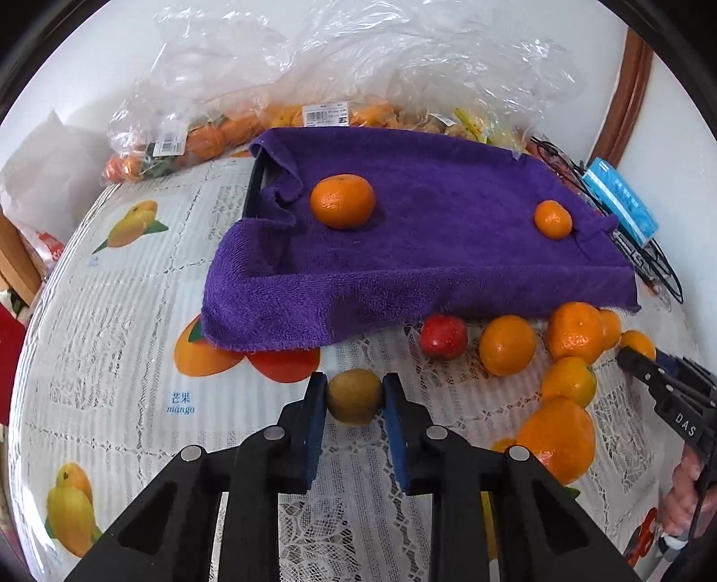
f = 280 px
Estimate the large mandarin's real width, not how big it looks in the image. Give it in millimeters. Number only.

43

What's the as-the-crow-flies distance from the small brownish-green fruit @ [353, 398] to the purple towel @ [403, 250]? Give it in millimeters. Number only.

107

How far apart, point to point, are the red fruit @ [443, 336] and the large mandarin @ [342, 201]? Give it in millimeters. Number only.

100

